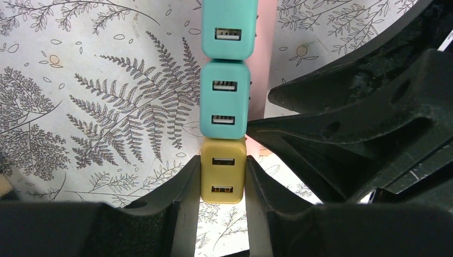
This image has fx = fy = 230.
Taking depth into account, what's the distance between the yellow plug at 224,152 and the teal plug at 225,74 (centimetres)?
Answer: 4.2
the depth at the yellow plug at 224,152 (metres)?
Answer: 0.126
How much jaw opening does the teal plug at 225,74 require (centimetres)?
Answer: 2.5
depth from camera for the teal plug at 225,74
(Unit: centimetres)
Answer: 11.3
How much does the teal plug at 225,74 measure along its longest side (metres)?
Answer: 0.040
